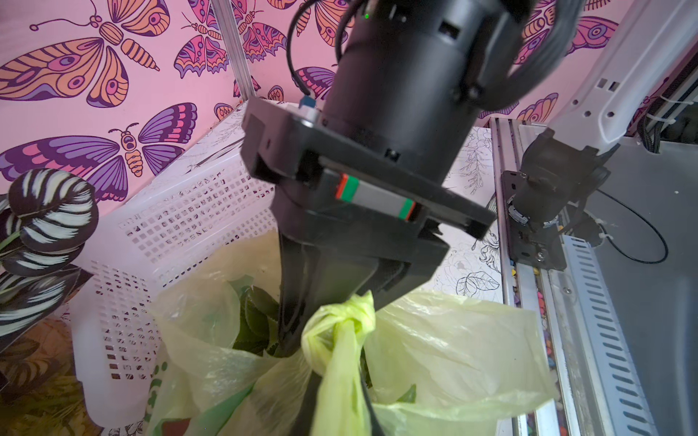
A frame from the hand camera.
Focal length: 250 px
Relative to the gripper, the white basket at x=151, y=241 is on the left.
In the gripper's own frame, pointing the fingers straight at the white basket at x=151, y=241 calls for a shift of 28.2 cm left and 11.5 cm down.
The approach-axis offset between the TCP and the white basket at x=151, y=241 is 25.2 cm.
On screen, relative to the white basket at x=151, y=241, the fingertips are lower.
